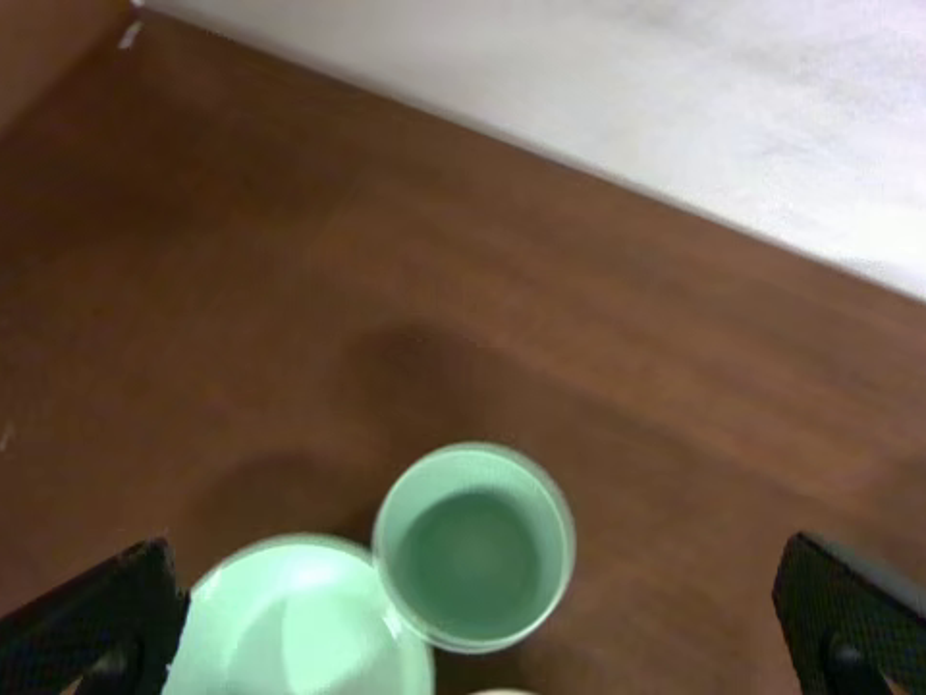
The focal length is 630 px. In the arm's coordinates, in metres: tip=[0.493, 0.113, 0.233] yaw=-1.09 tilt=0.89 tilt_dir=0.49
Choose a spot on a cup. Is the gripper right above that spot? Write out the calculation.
Cup: at (473, 531)
Spot straight below the gripper: (487, 619)
Gap right in the image ~ -0.007 m
Gap up in the image ~ 0.042 m
Image right, in the arm's axes = (cos(yaw), sin(yaw)) = (cos(-1.09), sin(-1.09)) = (0.462, -0.887)
Image up, in the arm's axes = (-sin(yaw), cos(yaw)) = (0.887, 0.462)
Move = gap right * image right + gap up * image up = -0.007 * (0.462, -0.887) + 0.042 * (0.887, 0.462) = (0.034, 0.026) m
Goal = tip + move = (0.493, 0.113) + (0.034, 0.026) = (0.527, 0.139) m
Distance to move = sqrt(0.034**2 + 0.026**2) = 0.043 m
Lined up (within 0.02 m)? 0.043 >= 0.02, so no
